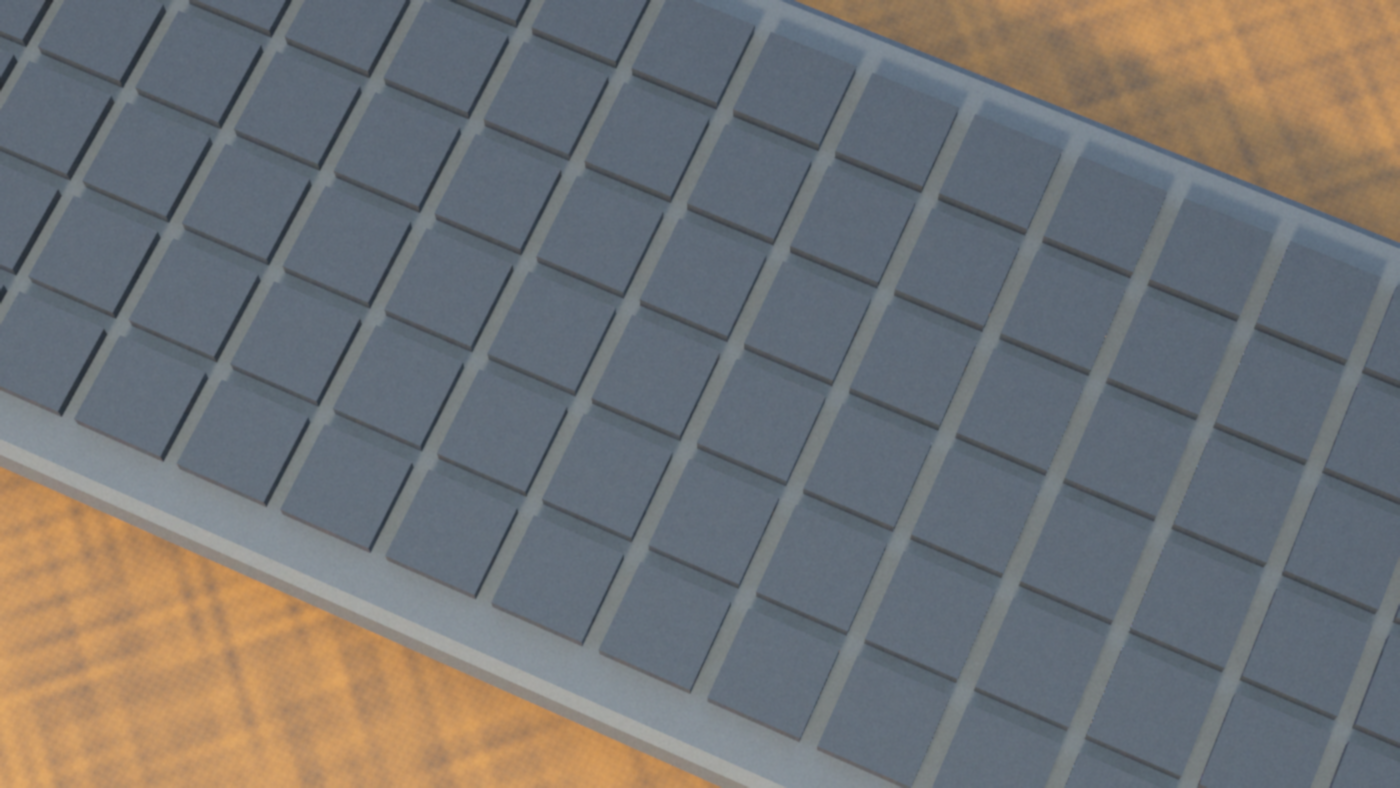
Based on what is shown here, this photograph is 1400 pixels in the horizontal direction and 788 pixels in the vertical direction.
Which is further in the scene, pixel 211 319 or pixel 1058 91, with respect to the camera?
pixel 1058 91

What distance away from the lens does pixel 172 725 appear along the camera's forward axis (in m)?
0.462

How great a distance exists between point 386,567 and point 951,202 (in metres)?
0.113

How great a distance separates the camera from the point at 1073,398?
1.515 ft

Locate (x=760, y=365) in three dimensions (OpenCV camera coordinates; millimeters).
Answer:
(10, -5, 467)

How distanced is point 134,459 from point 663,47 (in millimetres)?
113

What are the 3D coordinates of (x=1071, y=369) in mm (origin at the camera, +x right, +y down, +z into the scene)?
(62, -4, 467)

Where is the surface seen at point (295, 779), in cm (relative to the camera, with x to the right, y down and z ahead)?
(-6.6, 6.3, 45.9)

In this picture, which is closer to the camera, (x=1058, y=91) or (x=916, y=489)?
(x=916, y=489)

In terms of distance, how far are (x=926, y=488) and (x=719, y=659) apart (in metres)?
0.044

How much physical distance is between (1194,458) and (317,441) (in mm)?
144

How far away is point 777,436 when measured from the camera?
0.460 meters

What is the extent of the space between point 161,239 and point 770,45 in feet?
0.357

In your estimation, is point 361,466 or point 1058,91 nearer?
point 361,466

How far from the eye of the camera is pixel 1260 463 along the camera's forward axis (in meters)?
0.458

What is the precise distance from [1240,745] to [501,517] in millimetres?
123

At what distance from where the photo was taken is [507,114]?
47.9 centimetres

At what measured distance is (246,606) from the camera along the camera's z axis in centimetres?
46.9

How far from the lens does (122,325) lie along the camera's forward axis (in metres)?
0.470

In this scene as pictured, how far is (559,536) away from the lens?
45.5 centimetres

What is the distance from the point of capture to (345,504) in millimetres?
457
